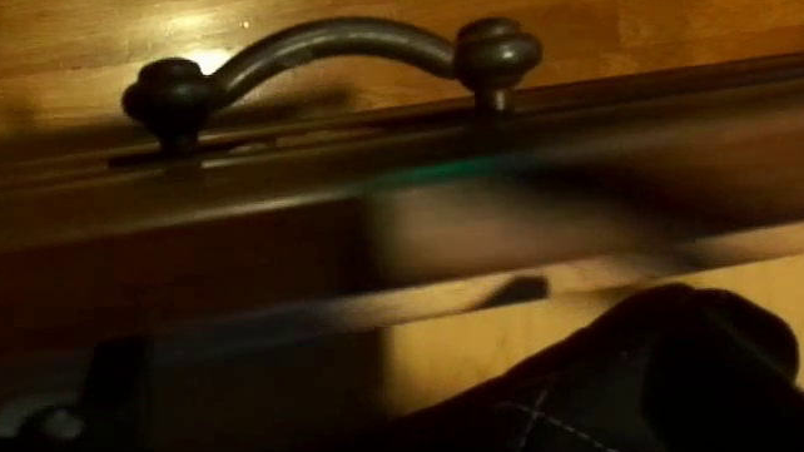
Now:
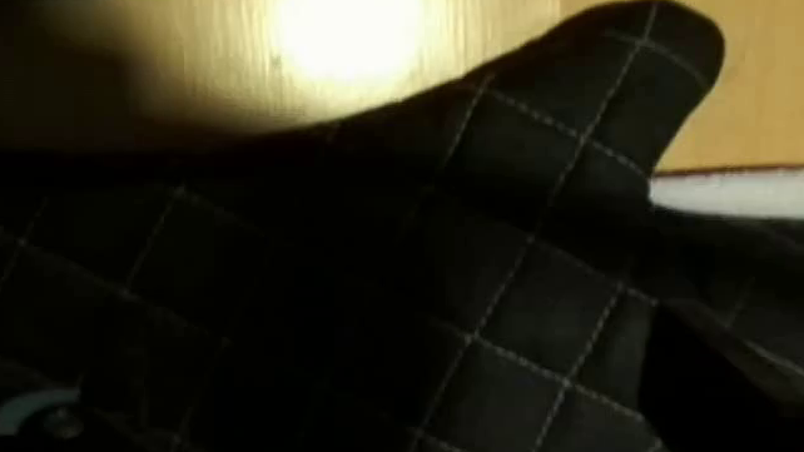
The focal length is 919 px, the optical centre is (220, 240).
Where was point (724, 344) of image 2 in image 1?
on the gripper
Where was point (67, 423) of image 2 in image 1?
on the gripper
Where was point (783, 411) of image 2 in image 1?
on the gripper
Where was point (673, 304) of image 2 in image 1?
on the gripper
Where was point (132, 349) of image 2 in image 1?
on the gripper
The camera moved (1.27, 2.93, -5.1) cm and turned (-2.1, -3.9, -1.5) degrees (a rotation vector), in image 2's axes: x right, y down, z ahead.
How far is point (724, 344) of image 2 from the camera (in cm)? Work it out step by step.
Same point in image 1: it moves with the camera, so can't triangulate
Depth ≈ 13.9 cm
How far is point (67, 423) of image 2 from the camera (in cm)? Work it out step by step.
Same point in image 1: it moves with the camera, so can't triangulate
Depth ≈ 11.5 cm
